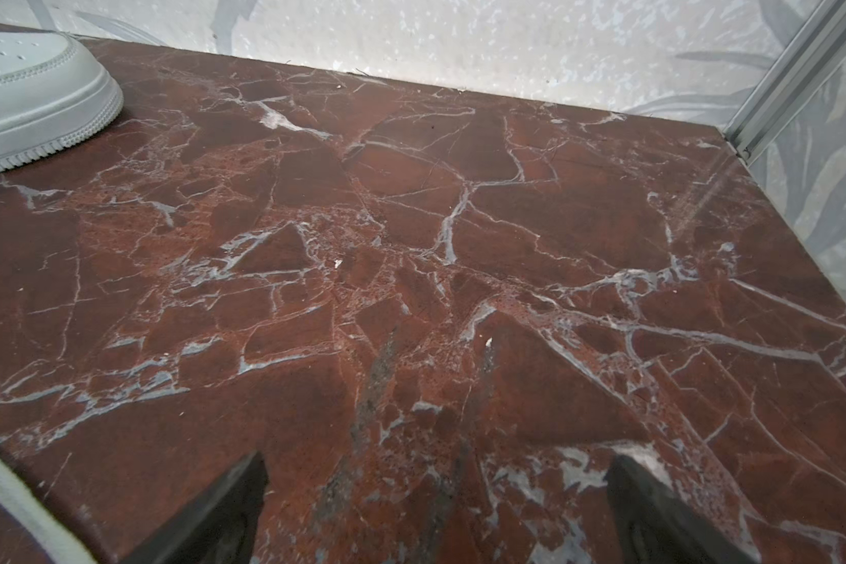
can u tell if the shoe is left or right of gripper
left
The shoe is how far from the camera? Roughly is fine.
~9 inches
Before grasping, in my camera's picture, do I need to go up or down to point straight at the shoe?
up
